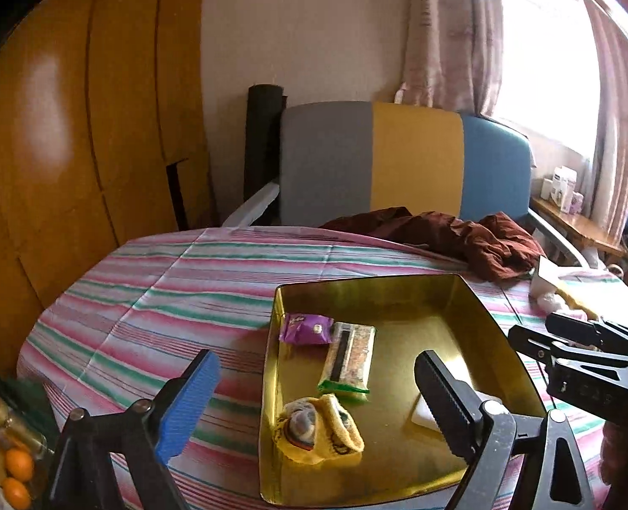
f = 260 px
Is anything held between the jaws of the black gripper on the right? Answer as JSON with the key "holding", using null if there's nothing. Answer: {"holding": null}
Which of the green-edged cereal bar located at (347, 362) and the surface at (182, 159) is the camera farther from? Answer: the surface at (182, 159)
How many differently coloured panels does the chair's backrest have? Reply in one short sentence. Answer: The backrest has three coloured panels.
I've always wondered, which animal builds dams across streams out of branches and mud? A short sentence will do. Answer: Beavers build dams out of branches and mud.
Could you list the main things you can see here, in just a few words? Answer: Tray, snack packets, yellow cloth, tablecloth, chair, brown cloth, curtains, oranges, gripper arms
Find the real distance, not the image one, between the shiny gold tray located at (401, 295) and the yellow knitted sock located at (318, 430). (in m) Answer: approx. 0.250 m
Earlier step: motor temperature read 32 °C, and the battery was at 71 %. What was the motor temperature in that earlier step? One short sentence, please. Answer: The motor temperature was 32 °C.
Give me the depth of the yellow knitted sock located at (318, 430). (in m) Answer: approx. 0.176 m
